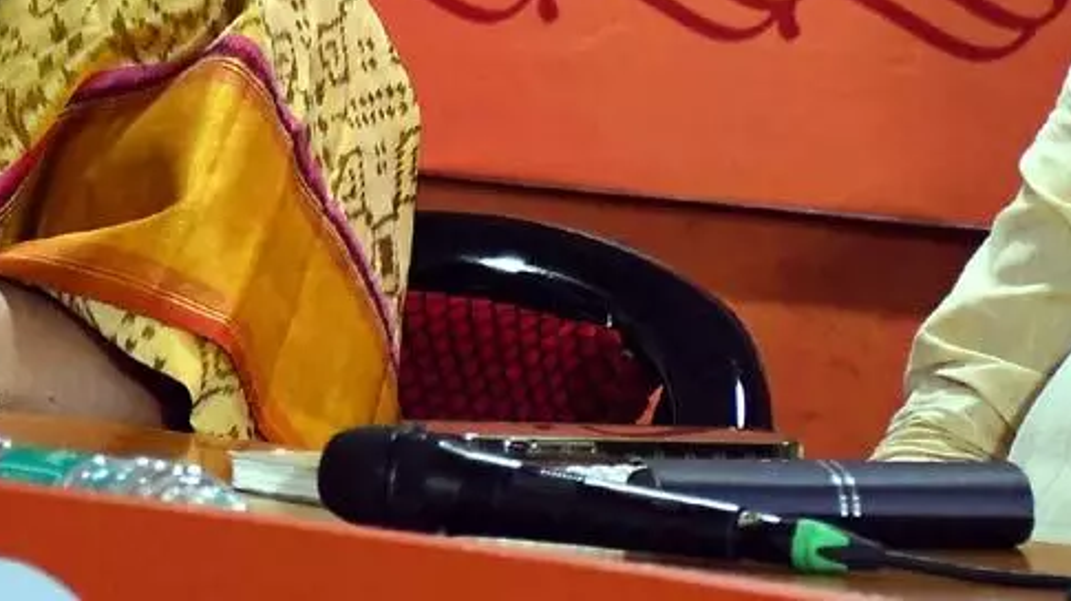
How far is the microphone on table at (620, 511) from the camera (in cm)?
216.8
